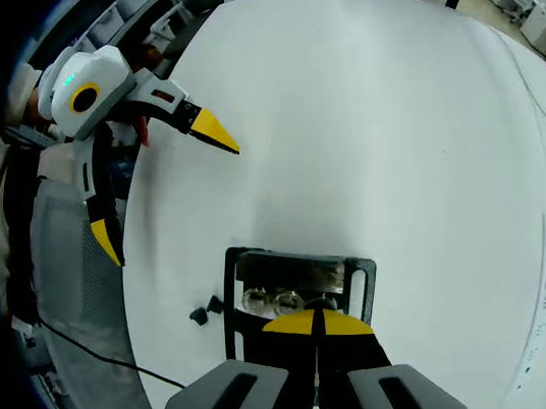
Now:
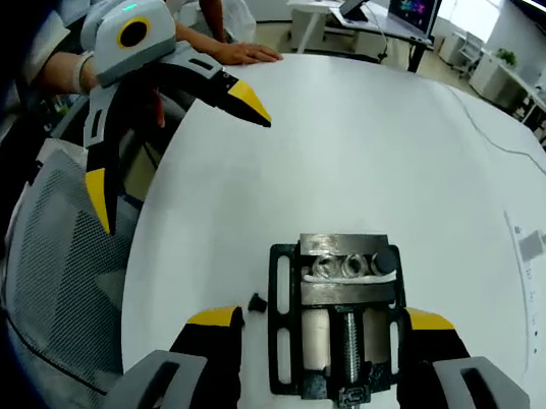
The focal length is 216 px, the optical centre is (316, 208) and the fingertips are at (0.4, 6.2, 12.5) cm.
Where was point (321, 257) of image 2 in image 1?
[252, 292]
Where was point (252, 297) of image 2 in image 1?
[211, 299]
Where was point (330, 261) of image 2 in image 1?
[262, 297]
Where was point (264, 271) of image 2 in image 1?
[221, 274]
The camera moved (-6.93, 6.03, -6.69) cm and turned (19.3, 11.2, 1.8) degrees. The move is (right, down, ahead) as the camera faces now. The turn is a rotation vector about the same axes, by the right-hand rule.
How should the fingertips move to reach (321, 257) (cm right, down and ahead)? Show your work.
Match in image 1: (252, 292)
Lens distortion: small
With the camera's turn undone = (252, 292) rotated by (-19.3, -11.2, -1.8) degrees = (184, 411)
Parallax in y = 411 - 257 = 154 px
Pixels from centre = 411 - 208 = 203 px
Depth = (focal length · move down - pixels from centre · move ahead) / parallax = (216 · 6.03 - 203 · (-6.69)) / 154 = (1302.48 - (-1358.07)) / 154 = 2660.55 / 154 = 17.3 cm
Right of the camera ≈ 0.4 cm
Down from the camera ≈ 4.1 cm
From the fingertips = (right, down, depth) - fingertips = (0.4, 4.1, 17.3) - (0.4, 6.2, 12.5) = (0.0, -2.1, 4.8) cm
Would the fingertips close on that exact spot? no
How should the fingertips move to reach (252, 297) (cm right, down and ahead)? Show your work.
Match in image 1: (211, 299)
Lens distortion: too large to triangulate
Estimated depth ≈ 18.7 cm
Right of the camera ≈ -6.1 cm
Down from the camera ≈ 8.5 cm
From the fingertips = (right, down, depth) - fingertips = (-6.1, 8.5, 18.7) - (0.4, 6.2, 12.5) = (-6.5, 2.3, 6.2) cm
Would the fingertips close on that exact spot? no
